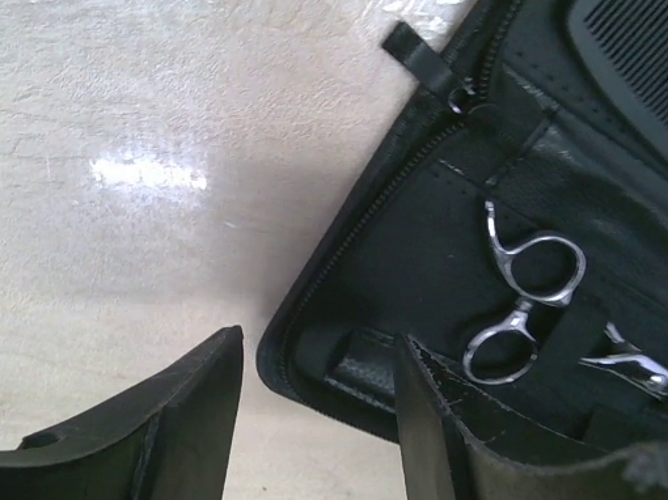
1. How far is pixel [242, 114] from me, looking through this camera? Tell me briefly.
Pixel [242, 114] appears at a camera distance of 5.6 in.
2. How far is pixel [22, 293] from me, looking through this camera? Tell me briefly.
Pixel [22, 293] appears at a camera distance of 6.5 in.
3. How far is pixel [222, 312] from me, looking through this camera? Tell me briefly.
Pixel [222, 312] appears at a camera distance of 6.7 in.
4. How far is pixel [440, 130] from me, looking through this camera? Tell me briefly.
Pixel [440, 130] appears at a camera distance of 5.5 in.
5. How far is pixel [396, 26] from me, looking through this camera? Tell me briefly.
Pixel [396, 26] appears at a camera distance of 5.3 in.
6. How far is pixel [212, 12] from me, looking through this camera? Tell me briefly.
Pixel [212, 12] appears at a camera distance of 5.2 in.
